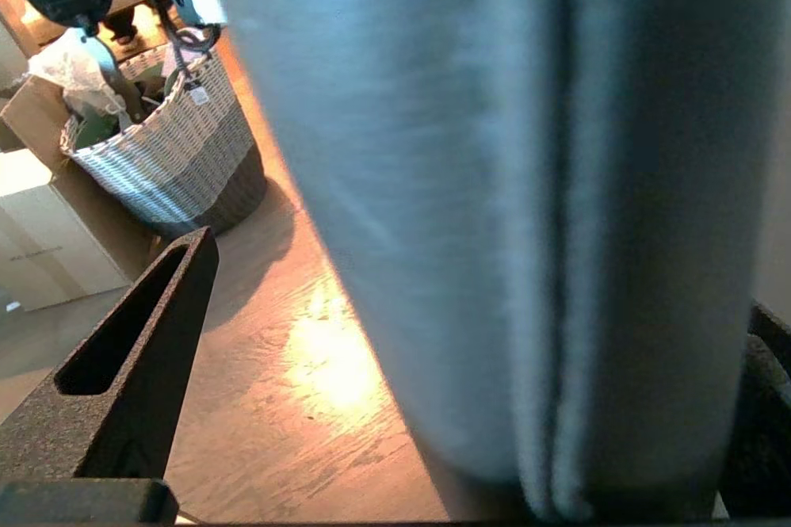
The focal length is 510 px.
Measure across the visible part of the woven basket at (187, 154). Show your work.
Actual span ≈ 36.9 cm
Endpoints: (110, 192), (248, 125)
Span in the image = √((248 − 110)² + (192 − 125)²) = 153 px
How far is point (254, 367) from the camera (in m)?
0.975
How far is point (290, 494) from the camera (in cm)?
79.3
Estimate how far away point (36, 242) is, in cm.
107.9
